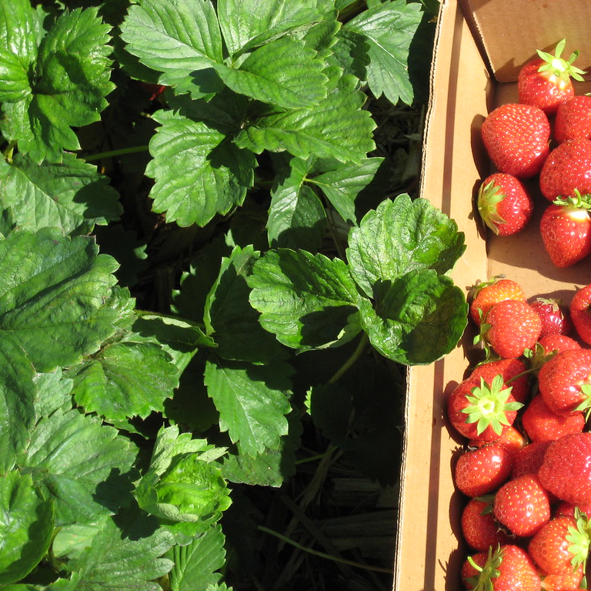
A gripper closing on the green strawberry calyx at pixel [490, 405] needs an opening of about 1.1 in.
The camera sees the green leaf at pixel [63, 88] at a depth of 19.9 in.
The camera sees the green strawberry calyx at pixel [490, 405] at a depth of 20.4 in.
The length of the green leaf at pixel [63, 88] is about 2.8 in.
